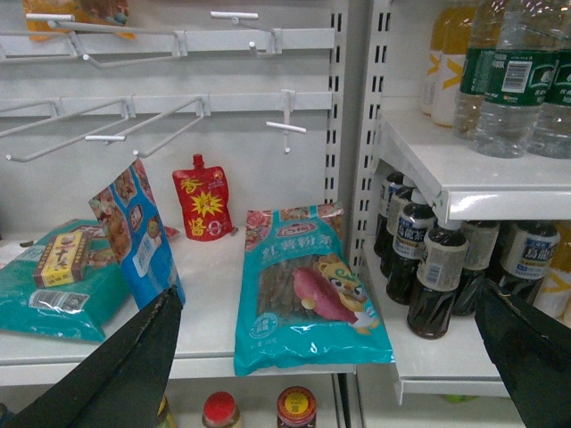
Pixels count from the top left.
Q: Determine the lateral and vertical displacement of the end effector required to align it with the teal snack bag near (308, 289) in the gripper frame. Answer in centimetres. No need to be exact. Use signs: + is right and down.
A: (1, 28)
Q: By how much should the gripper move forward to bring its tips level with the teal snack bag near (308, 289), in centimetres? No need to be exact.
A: 32
